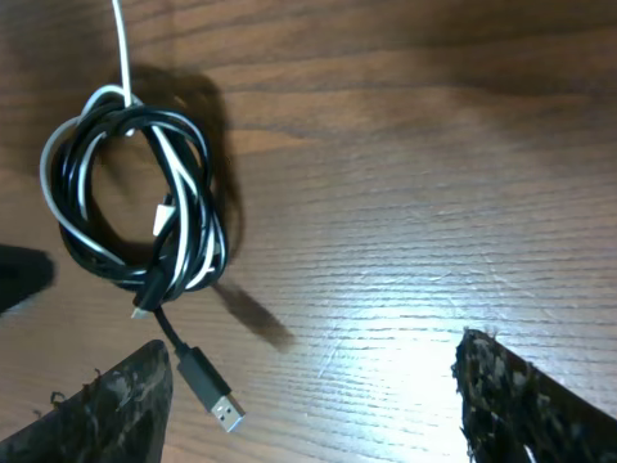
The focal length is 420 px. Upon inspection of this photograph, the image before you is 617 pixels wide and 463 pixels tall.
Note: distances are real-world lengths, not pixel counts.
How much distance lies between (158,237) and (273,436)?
0.412ft

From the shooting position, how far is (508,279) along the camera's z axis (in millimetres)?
168

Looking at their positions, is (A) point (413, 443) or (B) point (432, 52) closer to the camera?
(B) point (432, 52)

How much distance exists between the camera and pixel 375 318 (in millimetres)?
193

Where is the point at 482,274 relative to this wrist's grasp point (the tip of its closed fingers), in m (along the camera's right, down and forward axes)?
(0.073, -0.017, 0.076)

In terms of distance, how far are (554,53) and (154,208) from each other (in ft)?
0.66

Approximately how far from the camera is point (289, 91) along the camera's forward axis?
0.619 ft

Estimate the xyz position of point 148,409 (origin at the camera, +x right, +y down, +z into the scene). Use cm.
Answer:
(-3.0, 3.4, 7.8)

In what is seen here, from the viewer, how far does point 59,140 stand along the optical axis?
0.816 feet

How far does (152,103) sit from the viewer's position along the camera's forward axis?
22.0 cm

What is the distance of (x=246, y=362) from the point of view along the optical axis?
0.746 ft

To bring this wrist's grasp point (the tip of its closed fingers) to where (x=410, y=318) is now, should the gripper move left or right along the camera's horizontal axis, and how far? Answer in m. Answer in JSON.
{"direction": "right", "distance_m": 0.047}

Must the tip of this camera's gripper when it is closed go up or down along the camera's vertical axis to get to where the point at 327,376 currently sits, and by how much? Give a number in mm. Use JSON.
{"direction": "down", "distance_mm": 38}

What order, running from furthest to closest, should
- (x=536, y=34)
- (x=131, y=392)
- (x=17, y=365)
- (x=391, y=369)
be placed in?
(x=17, y=365)
(x=391, y=369)
(x=536, y=34)
(x=131, y=392)

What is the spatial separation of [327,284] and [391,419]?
0.07 m

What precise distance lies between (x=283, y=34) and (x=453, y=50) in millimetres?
74

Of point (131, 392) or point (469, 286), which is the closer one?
point (131, 392)

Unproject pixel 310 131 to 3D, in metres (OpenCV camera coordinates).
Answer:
(0.001, -0.045, 0.188)

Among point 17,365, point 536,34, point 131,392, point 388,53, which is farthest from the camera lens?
point 17,365

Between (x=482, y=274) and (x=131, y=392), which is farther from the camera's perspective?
(x=482, y=274)

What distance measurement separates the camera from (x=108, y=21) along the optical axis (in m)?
0.22

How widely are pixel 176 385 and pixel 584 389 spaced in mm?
211

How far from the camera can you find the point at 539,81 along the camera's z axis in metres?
0.15

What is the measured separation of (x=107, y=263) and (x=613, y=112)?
9.72 inches

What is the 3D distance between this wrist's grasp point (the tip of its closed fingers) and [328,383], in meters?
0.12

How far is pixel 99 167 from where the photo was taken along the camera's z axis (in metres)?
0.24

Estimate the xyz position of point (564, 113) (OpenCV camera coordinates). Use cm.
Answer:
(9.2, -4.2, 15.0)
